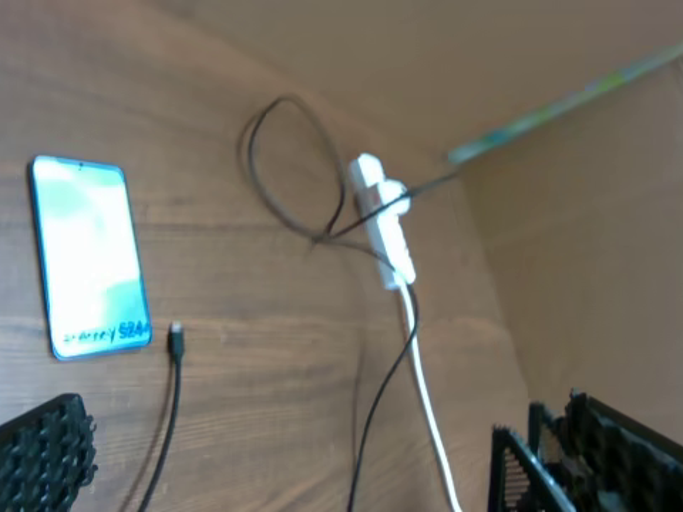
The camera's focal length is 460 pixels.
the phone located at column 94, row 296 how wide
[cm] 7.2 cm
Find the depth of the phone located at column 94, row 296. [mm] 350 mm
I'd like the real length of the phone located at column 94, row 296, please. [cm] 15.7 cm
